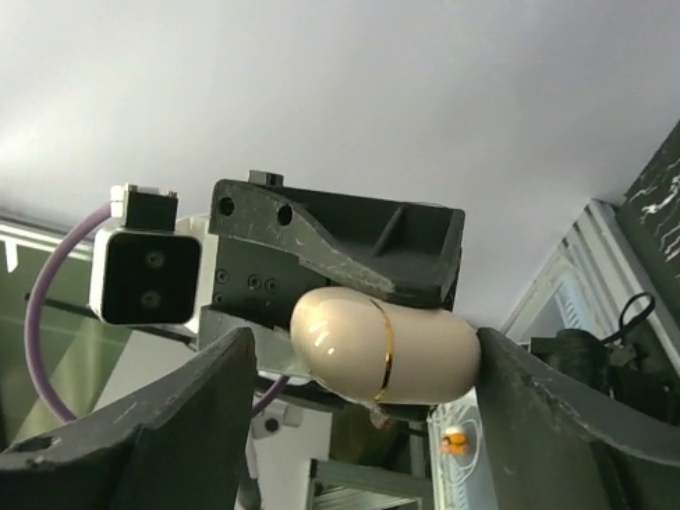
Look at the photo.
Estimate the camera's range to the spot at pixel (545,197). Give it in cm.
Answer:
roughly 73 cm
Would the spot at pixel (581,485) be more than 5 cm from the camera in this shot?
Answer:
yes
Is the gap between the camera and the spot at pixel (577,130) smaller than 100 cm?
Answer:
yes
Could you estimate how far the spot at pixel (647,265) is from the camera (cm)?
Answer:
roughly 59 cm
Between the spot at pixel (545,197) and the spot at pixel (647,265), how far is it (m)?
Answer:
roughly 0.18 m
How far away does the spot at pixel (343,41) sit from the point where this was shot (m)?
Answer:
roughly 0.62 m
